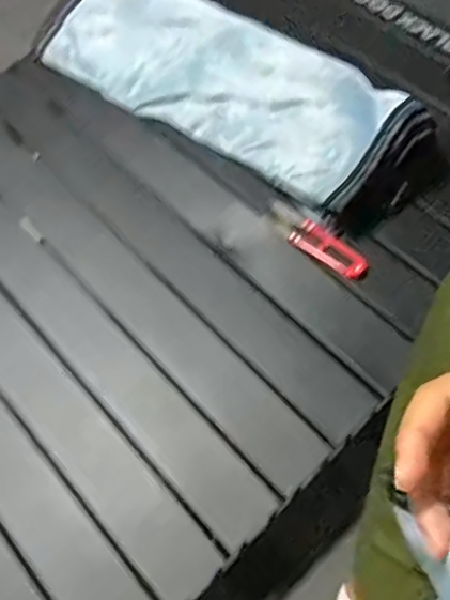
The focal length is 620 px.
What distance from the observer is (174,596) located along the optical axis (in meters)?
0.472

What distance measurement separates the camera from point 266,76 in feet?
2.194

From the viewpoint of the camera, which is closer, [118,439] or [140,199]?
[118,439]

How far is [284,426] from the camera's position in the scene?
52.0 cm

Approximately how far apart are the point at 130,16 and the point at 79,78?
102 millimetres

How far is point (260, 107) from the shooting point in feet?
2.111

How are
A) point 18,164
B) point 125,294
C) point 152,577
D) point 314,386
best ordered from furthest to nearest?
1. point 18,164
2. point 125,294
3. point 314,386
4. point 152,577

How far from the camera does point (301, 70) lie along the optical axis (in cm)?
65.5

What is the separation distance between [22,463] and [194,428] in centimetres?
14.4

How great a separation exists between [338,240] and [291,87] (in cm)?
18.9

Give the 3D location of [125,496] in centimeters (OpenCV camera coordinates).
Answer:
(-7.8, 15.5, 50.3)

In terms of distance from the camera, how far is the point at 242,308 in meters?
0.577

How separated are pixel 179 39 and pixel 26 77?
0.190m

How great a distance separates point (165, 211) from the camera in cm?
63.8

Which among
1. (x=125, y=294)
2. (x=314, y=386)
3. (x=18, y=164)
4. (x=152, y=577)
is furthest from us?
(x=18, y=164)

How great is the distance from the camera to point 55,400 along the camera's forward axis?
21.50 inches

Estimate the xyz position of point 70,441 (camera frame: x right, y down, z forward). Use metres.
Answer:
(-0.129, 0.117, 0.529)

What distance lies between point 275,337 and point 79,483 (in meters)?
0.205

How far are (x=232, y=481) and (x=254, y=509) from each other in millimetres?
27

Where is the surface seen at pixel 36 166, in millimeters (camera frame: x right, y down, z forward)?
(-204, -145, 675)

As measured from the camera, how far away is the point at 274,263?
59.7cm

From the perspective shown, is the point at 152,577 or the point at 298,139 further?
the point at 298,139

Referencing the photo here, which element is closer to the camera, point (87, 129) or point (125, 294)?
point (125, 294)
